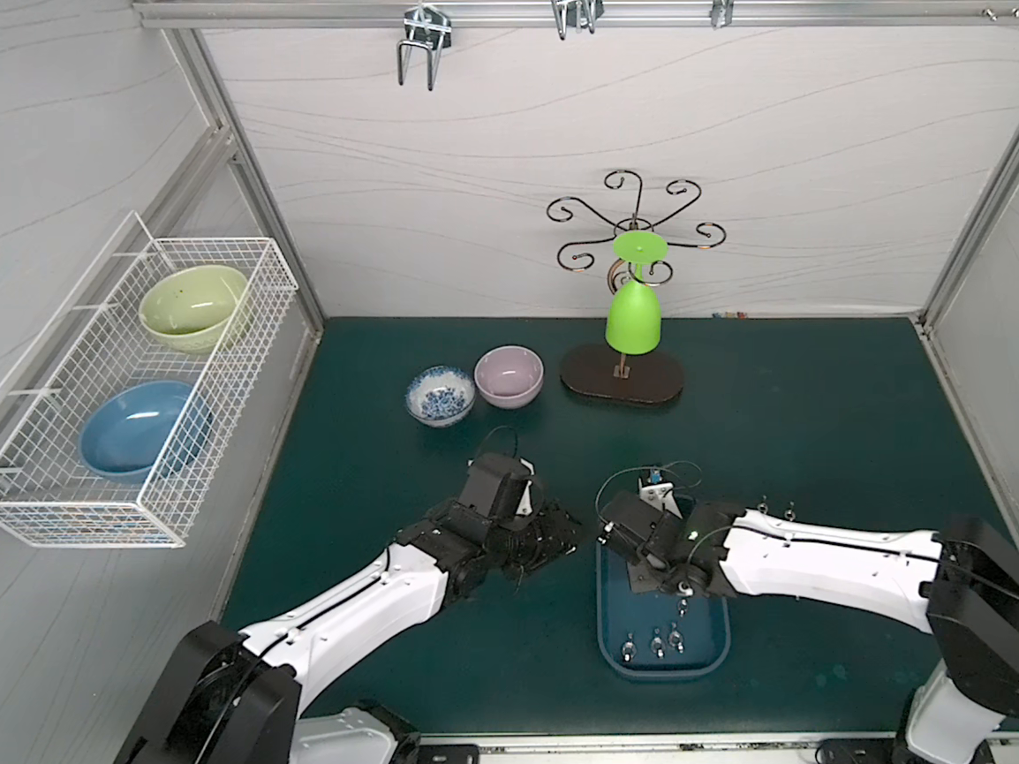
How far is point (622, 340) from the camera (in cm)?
97.2
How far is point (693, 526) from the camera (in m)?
0.626
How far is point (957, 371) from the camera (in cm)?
121.5
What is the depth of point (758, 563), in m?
0.561
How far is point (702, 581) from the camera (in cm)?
60.1
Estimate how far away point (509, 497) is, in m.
0.691
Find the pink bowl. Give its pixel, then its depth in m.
(510, 377), 1.103 m
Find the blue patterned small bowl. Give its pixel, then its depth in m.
(437, 397), 1.103 m
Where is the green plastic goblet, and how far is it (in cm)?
(634, 308), 92.7 cm
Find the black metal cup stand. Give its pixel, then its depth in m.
(631, 366), 1.137 m
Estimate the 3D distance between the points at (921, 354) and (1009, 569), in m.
0.795
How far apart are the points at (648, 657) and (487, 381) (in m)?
0.504
